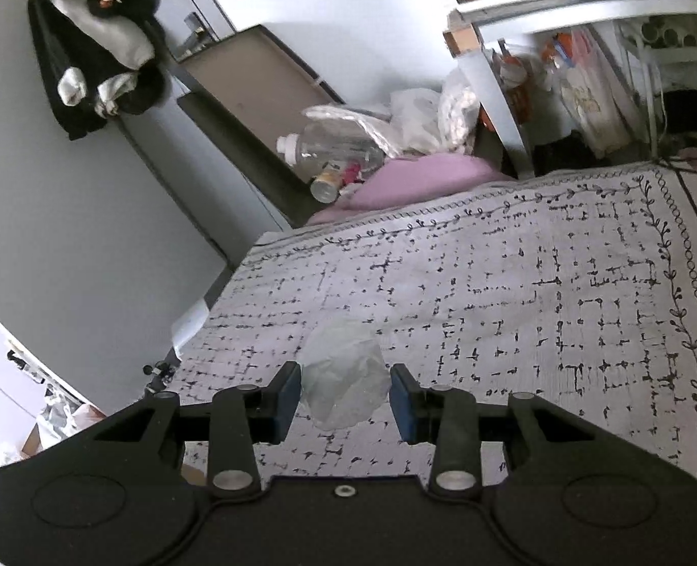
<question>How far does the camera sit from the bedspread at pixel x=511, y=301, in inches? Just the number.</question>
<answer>13.9</answer>
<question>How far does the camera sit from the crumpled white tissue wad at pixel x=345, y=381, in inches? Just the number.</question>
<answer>5.1</answer>
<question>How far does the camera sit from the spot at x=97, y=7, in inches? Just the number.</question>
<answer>28.4</answer>
